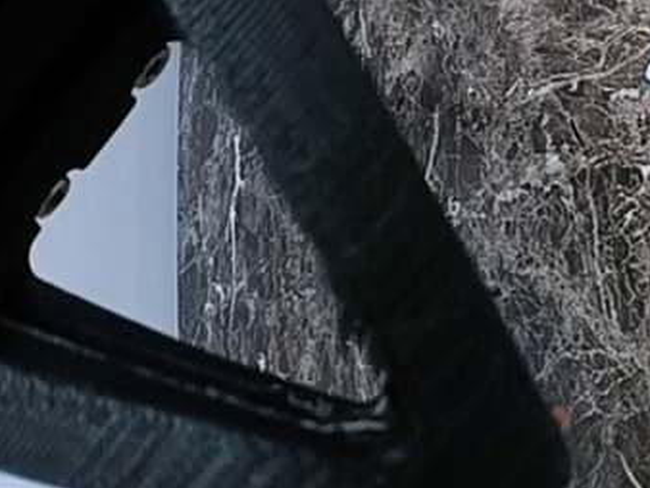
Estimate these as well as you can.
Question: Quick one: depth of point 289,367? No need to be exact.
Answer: Its depth is about 47cm.

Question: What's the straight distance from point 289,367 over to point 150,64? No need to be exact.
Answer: That's roughly 41cm.

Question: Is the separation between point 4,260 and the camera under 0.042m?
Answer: no

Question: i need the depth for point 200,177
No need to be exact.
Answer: Estimated at 66cm.

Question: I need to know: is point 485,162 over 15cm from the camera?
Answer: yes

